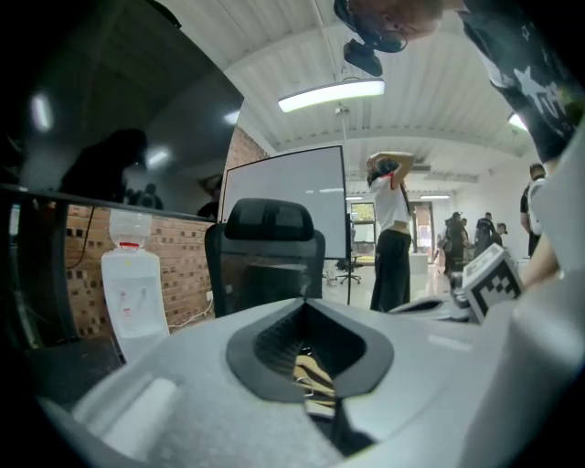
[request] hey which is further back, the point at column 354, row 194 or the point at column 272, row 119
[1] the point at column 272, row 119
[2] the point at column 354, row 194
[reply] [2] the point at column 354, row 194
[request] hey which is further back, the point at column 324, row 137 or the point at column 213, row 262
[1] the point at column 213, row 262
[2] the point at column 324, row 137
[reply] [2] the point at column 324, row 137
[request] hey which is further back, the point at column 421, row 267 or the point at column 321, row 212
[1] the point at column 421, row 267
[2] the point at column 321, row 212
[reply] [1] the point at column 421, row 267
[request] Camera-to-point at column 256, row 150 range?
[1] 3.5 metres
[2] 1.9 metres
[reply] [2] 1.9 metres
[request] How much distance lies between the point at column 272, row 119 and the point at column 321, row 212, point to point?
[1] 2.0 metres
[2] 3.6 metres
[reply] [1] 2.0 metres
[request] Find the distance between the point at column 421, row 267 and the point at column 324, row 137.
[1] 4.5 metres
[2] 2.4 metres
[reply] [1] 4.5 metres
